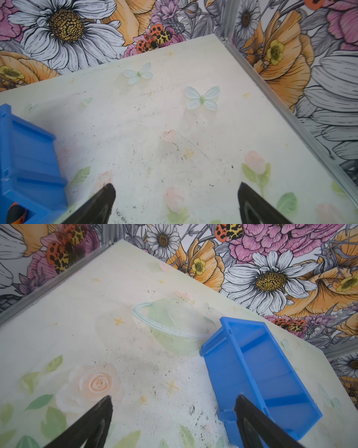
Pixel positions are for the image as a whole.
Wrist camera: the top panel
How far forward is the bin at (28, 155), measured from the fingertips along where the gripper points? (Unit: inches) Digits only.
5.1
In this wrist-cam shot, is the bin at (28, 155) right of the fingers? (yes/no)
no
